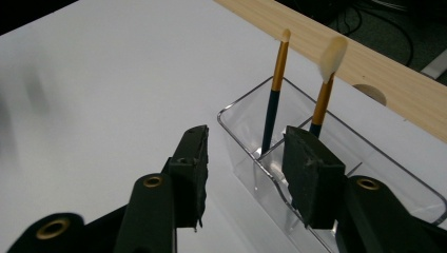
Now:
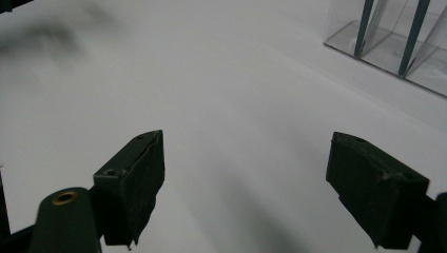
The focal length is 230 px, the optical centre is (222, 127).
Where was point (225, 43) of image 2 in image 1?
[145, 152]
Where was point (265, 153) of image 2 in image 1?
out of view
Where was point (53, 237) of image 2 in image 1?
on the gripper
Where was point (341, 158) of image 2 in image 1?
on the gripper
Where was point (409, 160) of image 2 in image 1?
out of view
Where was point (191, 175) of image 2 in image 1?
out of view
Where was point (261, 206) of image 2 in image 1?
out of view
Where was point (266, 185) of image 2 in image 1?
out of view
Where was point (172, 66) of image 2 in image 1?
[91, 176]
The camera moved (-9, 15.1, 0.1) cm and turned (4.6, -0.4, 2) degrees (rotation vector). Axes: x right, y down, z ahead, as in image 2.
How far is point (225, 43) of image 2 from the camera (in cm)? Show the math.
Same point in image 1: (145, 152)
Lens distortion: small
With the camera's turn undone = (145, 152) rotated by (-4.6, 0.4, -2) degrees = (147, 173)
Parallax in y = 173 - 43 = 130 px
Pixels from centre = 173 - 127 = 46 px
Depth = (focal length * move down - pixels from centre * move ahead) / parallax = (230 * 15.1 - 46 * 0.1) / 130 = (3473 - 4.6) / 130 = 3468.4 / 130 = 26.7 cm
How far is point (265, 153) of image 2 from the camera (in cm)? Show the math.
Same point in image 1: out of view, so can't triangulate
Estimated depth ~ 17.3 cm
